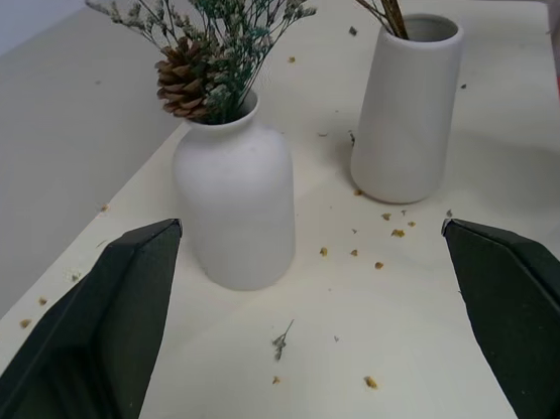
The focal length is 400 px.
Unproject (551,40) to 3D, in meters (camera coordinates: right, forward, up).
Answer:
(0.367, 0.535, 0.229)

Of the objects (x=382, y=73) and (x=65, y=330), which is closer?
(x=65, y=330)

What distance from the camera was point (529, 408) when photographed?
2.86 inches

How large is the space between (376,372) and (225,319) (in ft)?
0.352

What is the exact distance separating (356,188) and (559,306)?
30.2 centimetres

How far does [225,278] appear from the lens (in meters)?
0.289

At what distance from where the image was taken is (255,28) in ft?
0.569

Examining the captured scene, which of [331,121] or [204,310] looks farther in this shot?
[331,121]

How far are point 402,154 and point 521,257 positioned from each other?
0.243 m

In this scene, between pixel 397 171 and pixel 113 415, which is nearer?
pixel 113 415

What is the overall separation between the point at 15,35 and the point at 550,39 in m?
0.788

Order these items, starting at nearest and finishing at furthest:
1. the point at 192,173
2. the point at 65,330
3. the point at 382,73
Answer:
1. the point at 65,330
2. the point at 192,173
3. the point at 382,73

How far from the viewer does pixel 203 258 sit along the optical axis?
0.287 metres

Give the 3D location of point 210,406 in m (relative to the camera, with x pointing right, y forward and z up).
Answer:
(-0.043, 0.244, -0.121)

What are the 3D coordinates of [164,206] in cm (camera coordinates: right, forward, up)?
(-10.6, 36.4, 0.2)

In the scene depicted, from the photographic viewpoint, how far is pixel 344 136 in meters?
0.415

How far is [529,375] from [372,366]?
19.5cm

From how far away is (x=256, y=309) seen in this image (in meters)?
0.287

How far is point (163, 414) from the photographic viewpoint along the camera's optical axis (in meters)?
0.243

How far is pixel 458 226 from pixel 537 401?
0.041 metres

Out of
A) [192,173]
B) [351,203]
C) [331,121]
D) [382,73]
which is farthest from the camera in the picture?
[331,121]

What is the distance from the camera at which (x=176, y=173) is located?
24.1cm

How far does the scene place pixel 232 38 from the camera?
17.5 centimetres
